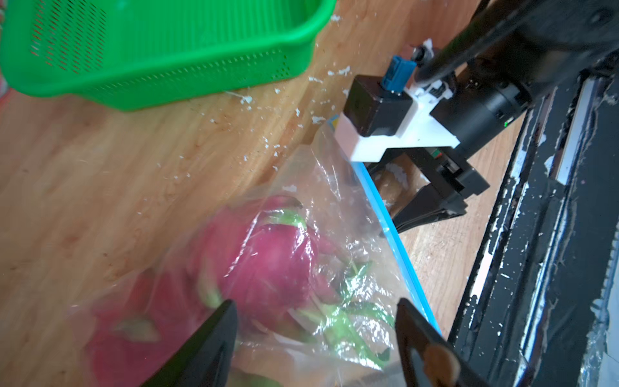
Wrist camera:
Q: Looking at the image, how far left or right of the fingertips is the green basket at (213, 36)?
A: 6.1 inches left.
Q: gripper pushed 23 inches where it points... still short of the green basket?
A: Nope.
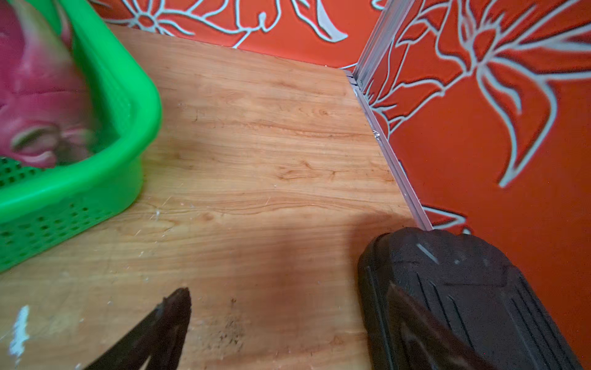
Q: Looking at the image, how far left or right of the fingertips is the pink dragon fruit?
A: 7.4 inches left.
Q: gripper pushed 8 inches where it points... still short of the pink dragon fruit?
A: Nope.
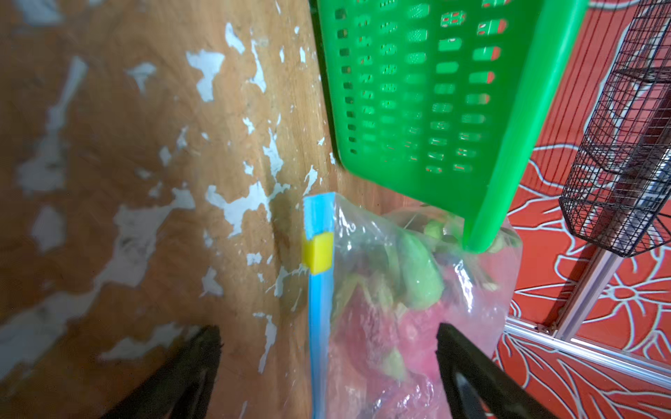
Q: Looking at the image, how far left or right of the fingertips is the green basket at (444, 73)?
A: 1.9 inches right.
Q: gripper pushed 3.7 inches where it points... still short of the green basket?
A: Nope.
